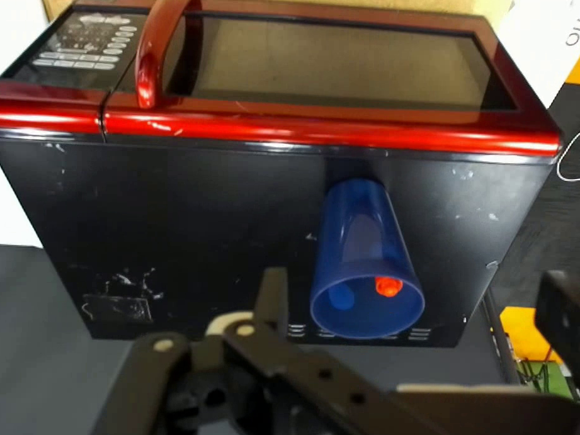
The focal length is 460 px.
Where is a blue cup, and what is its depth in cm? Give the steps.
Location: (366, 299)
Endpoints: (328, 193), (378, 337)
Size in pixels = sqrt((378 - 328)^2 + (337 - 193)^2) = 152 px
True size: about 13.0 cm
Depth = focal length * true size / size in pixels = 460 * 13.0 / 152 = 39.3 cm
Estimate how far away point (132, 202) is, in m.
0.426
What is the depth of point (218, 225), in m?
0.449
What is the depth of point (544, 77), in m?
0.673
